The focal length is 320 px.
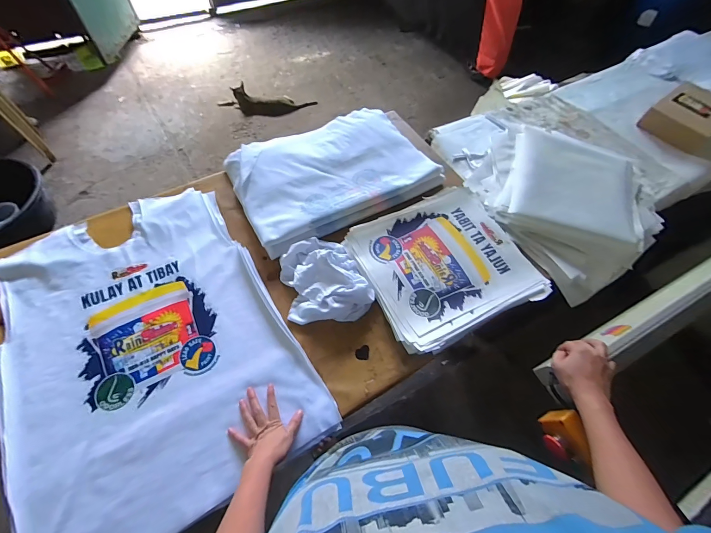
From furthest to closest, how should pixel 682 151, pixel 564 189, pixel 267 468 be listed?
1. pixel 682 151
2. pixel 564 189
3. pixel 267 468

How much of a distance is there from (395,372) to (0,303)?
87.7 centimetres

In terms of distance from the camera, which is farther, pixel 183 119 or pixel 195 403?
pixel 183 119

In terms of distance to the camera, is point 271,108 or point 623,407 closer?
point 623,407

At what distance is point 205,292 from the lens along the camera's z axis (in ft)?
2.49

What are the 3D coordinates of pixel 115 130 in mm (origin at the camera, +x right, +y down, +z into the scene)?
(-1596, -905, 2164)

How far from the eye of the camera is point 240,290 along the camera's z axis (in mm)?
759

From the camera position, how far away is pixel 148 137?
2.17m

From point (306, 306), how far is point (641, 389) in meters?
1.62

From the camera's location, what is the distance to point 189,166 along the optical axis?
2.06 metres

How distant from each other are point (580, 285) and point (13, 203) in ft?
8.29

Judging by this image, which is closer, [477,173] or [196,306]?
[196,306]

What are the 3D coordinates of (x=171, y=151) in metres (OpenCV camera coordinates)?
(-1.210, -0.758, 2.131)

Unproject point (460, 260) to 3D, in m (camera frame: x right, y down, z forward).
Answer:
(0.266, -0.016, 0.825)

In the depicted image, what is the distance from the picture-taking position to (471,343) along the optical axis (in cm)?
142.3

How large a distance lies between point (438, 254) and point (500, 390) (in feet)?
2.77

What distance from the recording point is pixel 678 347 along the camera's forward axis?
4.224 feet

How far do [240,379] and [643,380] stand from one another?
171.7 centimetres

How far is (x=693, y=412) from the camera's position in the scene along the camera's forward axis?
4.359 feet

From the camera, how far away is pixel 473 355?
140.0cm

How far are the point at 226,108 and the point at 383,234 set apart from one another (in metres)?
2.08

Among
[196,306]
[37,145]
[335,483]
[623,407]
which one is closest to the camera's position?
[335,483]

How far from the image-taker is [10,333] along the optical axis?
68.3cm
